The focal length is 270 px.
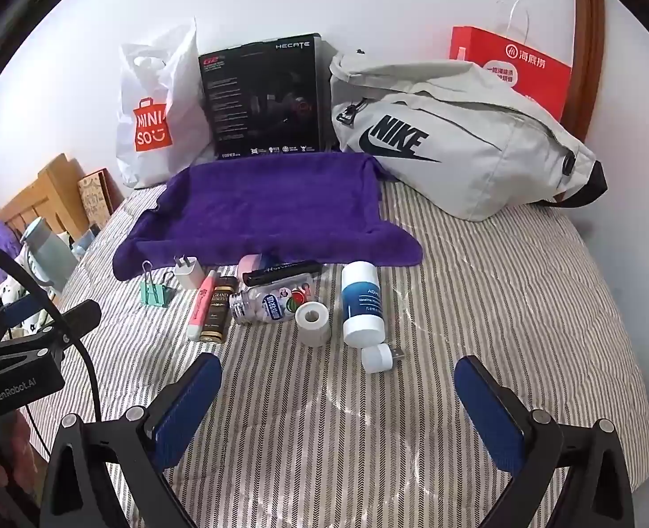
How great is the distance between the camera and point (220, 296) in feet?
0.900

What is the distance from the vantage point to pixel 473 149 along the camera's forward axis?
0.898 ft

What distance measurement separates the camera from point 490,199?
1.004 ft

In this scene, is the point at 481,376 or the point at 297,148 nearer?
the point at 481,376

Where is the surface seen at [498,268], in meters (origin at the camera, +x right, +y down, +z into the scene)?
(0.211, 0.003, 0.286)

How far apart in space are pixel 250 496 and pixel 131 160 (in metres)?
0.594

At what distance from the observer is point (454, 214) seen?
348 mm

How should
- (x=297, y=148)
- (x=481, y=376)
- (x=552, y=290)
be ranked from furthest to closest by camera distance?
1. (x=297, y=148)
2. (x=552, y=290)
3. (x=481, y=376)

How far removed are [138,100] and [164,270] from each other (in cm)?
33.8

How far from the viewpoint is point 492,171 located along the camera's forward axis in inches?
10.70

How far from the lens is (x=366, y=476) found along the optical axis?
0.518 ft

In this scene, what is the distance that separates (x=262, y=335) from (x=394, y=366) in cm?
12.6

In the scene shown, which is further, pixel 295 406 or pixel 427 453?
pixel 295 406

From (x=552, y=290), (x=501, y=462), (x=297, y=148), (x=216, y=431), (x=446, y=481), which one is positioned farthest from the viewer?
(x=297, y=148)

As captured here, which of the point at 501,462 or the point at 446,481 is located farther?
the point at 446,481

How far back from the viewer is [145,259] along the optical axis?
1.039 feet

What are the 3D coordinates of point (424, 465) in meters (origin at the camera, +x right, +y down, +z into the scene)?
(0.075, 0.154, 0.157)

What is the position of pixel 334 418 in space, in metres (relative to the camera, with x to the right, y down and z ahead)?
(0.006, 0.122, 0.193)

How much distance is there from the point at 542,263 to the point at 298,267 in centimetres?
32.1

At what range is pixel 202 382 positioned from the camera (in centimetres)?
8.6

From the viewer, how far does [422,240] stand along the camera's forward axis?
322 millimetres

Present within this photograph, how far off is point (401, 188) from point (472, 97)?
0.182 m

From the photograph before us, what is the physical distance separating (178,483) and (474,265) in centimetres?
38.4
